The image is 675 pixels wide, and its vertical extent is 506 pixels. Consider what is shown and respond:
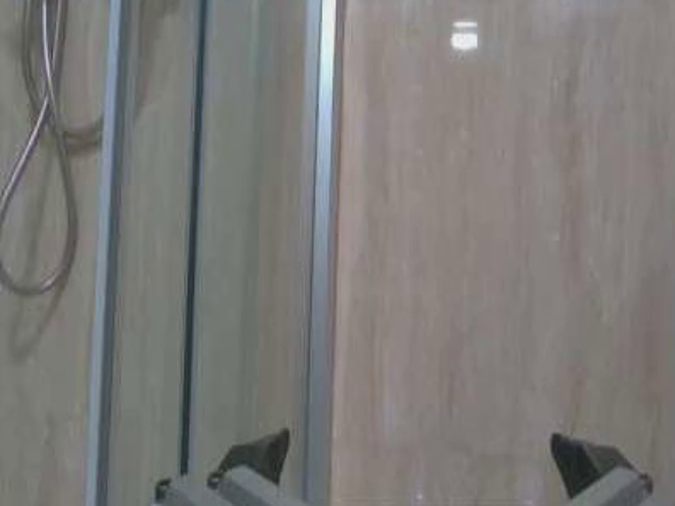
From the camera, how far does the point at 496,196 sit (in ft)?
2.637

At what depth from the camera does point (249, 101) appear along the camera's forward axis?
2.004 feet

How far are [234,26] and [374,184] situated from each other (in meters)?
0.336

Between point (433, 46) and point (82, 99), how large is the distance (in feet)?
1.858

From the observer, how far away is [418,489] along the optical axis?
77.0 centimetres

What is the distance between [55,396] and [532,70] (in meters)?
0.823

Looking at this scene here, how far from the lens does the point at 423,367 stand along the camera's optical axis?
2.600 feet

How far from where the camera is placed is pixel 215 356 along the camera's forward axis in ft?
1.665

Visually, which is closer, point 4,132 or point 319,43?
point 319,43

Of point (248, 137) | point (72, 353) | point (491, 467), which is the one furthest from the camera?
point (72, 353)

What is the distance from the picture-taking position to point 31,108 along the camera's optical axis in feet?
3.158

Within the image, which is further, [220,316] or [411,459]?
[411,459]

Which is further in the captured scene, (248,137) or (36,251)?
(36,251)

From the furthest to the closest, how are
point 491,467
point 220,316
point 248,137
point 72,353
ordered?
point 72,353 > point 491,467 > point 248,137 > point 220,316

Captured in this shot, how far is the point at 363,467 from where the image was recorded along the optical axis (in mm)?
787

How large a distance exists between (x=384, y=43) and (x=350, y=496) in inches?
20.20

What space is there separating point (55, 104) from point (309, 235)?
463 millimetres

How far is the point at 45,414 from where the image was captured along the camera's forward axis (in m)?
0.906

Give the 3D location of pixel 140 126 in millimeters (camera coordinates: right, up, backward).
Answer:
(-149, 72, -445)

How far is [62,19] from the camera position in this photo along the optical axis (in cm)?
95.6

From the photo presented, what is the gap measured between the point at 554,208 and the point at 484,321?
0.530ft

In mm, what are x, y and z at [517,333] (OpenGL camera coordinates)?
(257, -87, -772)

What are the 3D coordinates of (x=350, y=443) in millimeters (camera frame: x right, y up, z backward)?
(18, -207, -797)
